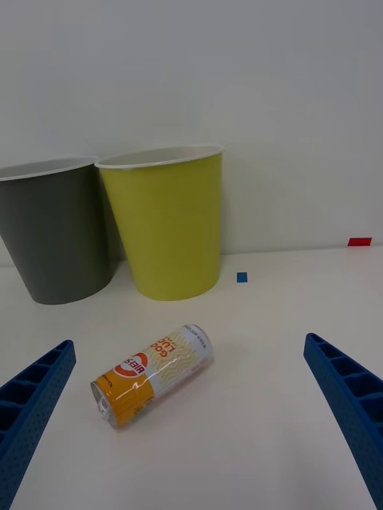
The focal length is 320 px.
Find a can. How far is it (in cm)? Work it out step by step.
Pixel: (154, 372)
Edges: (99, 410), (207, 338)
Span in the image = sqrt((207 - 99)^2 + (410 - 338)^2) = 130 px
Real span ≈ 13.8 cm
Depth = focal length * real span / span in the image = 320 * 13.8 / 130 = 34.0 cm
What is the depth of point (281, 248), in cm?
66.1
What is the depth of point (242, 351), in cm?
40.1
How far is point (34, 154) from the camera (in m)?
0.606
